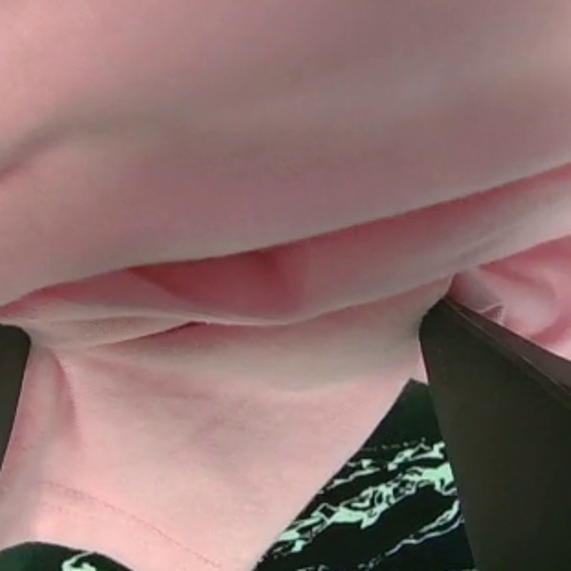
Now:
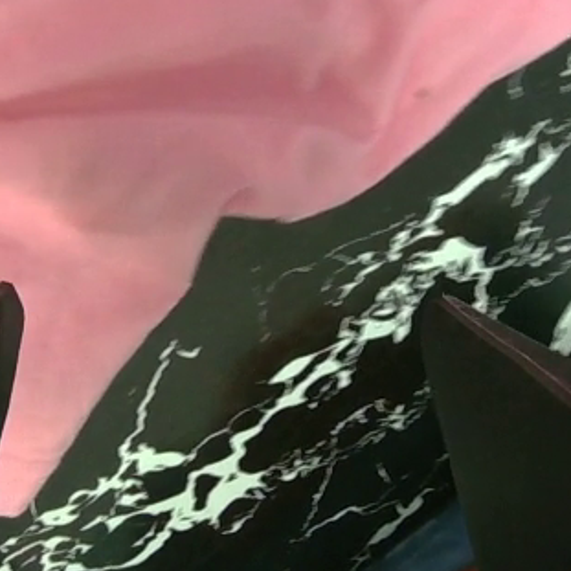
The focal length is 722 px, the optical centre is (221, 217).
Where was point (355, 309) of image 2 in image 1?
[335, 499]
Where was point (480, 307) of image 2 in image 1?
[449, 515]
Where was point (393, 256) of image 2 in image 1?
[391, 466]
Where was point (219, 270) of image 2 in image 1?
hidden
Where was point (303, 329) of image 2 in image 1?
hidden
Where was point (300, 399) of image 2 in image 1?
hidden
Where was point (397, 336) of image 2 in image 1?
[363, 524]
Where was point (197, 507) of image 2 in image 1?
out of view
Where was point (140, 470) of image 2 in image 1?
out of view
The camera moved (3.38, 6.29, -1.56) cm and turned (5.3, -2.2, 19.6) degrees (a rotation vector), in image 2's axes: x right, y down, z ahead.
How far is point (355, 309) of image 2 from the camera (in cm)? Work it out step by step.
In image 1: (335, 499)
Lens distortion: small
With the camera's turn undone = (335, 499) rotated by (-5.3, 2.2, -19.6) degrees = (472, 518)
Disparity in y = 518 − 309 = 209 px
Pixels from centre = 518 − 217 = 301 px
Depth = (focal length × move down − pixels from centre × move ahead) ÷ disparity = (722 × 6.29 − 301 × (-1.56)) ÷ 209 = (4541.38 − (-469.56)) ÷ 209 = 5010.94 ÷ 209 = 24.0 cm
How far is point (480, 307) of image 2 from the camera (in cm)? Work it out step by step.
In image 1: (449, 515)
Lens distortion: small
With the camera's turn undone = (449, 515) rotated by (-5.3, 2.2, -19.6) degrees = (593, 495)
Disparity in y = 495 − 307 = 188 px
Pixels from centre = 495 − 217 = 278 px
Depth = (focal length × move down − pixels from centre × move ahead) ÷ disparity = (722 × 6.29 − 278 × (-1.56)) ÷ 188 = (4541.38 − (-433.68)) ÷ 188 = 4975.06 ÷ 188 = 26.5 cm
